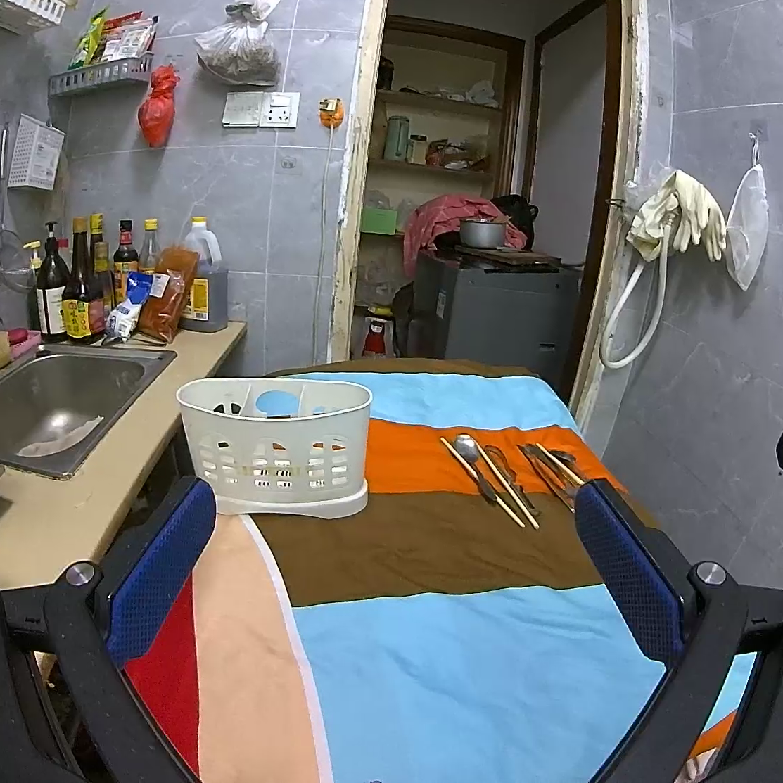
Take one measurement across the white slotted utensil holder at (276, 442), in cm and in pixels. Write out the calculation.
Real size ≈ 13.6 cm
Opposite edges: (268, 513), (275, 379)
Size in the image = √((275 - 268)² + (513 - 379)²) = 134 px
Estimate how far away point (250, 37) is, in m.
0.686
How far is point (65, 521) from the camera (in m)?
0.321
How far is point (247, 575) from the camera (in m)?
0.328
